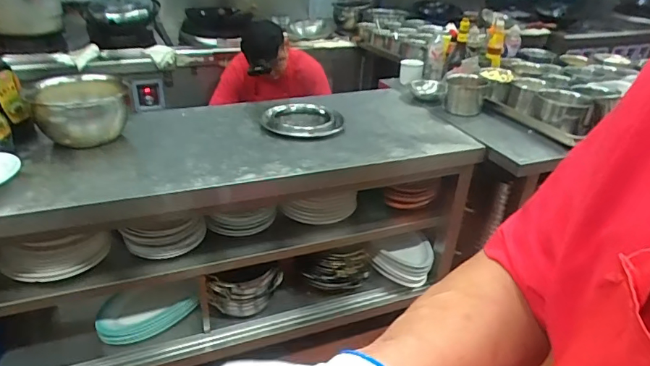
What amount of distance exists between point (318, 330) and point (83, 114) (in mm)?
1018

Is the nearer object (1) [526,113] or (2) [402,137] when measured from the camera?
(2) [402,137]

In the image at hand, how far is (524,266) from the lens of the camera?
34.6 cm

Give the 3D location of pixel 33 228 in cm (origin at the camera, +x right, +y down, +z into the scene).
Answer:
(-71.3, 11.2, 114.3)

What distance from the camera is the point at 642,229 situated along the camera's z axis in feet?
0.750

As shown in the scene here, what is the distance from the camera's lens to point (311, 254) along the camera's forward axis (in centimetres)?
152.9

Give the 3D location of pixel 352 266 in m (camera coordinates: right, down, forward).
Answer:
(0.093, 0.280, 1.565)

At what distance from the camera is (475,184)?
159.5 cm

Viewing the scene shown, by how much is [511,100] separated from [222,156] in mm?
1108

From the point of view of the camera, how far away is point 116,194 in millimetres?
1162

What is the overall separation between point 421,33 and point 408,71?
0.834 meters

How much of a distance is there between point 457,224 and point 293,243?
61.5 centimetres

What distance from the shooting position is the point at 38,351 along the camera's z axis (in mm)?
1438

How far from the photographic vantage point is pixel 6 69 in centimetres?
144.2

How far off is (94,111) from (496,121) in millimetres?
1314

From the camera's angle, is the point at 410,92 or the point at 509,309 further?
the point at 410,92

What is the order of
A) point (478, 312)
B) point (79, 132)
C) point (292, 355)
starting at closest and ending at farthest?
point (478, 312) → point (79, 132) → point (292, 355)

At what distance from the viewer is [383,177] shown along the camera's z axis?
1.399m

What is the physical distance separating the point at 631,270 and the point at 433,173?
1266 millimetres

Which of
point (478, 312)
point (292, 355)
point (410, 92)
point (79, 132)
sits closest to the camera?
point (478, 312)

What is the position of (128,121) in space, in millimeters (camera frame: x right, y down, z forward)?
(-655, -204, 1559)

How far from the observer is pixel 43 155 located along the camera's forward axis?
54.20 inches

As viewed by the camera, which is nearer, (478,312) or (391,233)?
(478,312)
